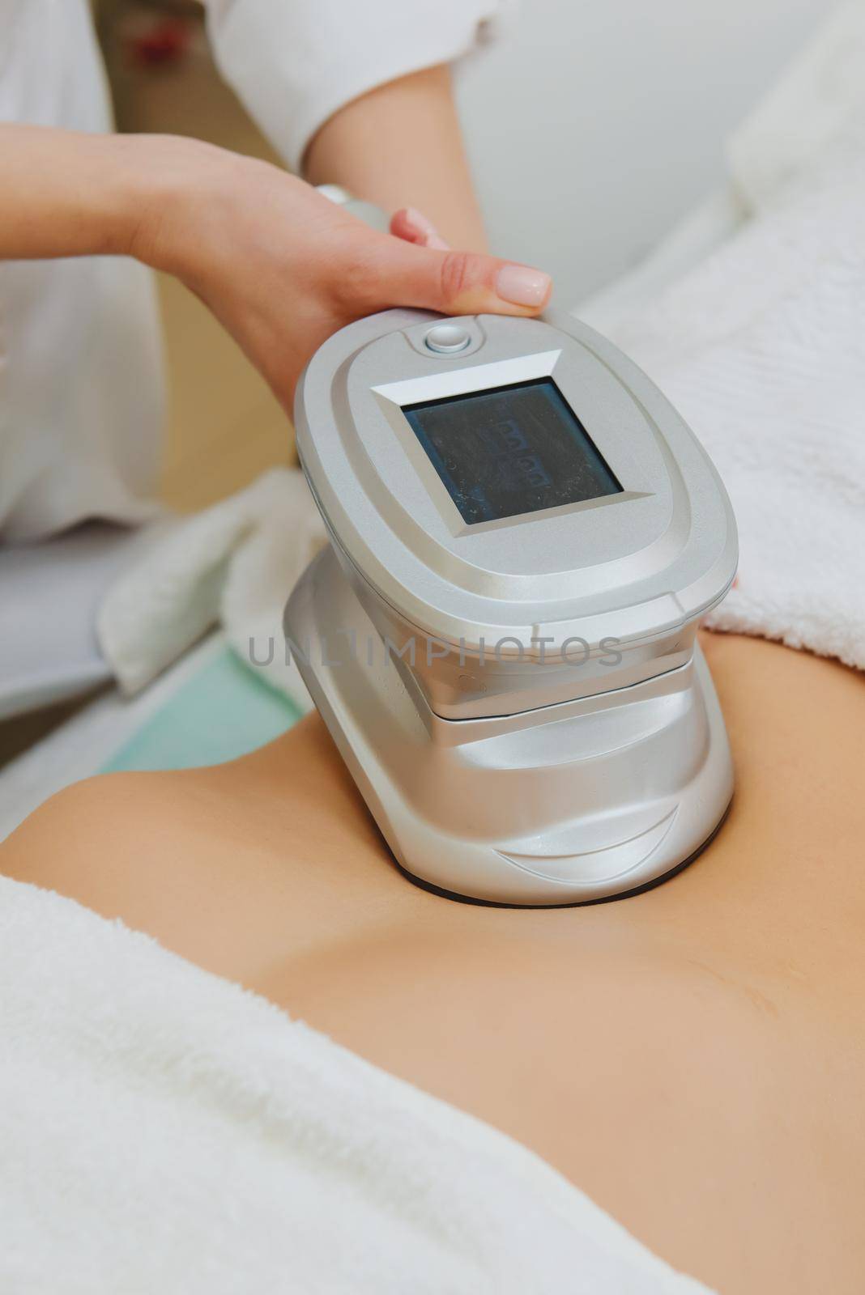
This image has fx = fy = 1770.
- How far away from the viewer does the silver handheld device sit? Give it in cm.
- about 49.7 centimetres
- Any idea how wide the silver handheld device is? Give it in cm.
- about 13.7 centimetres
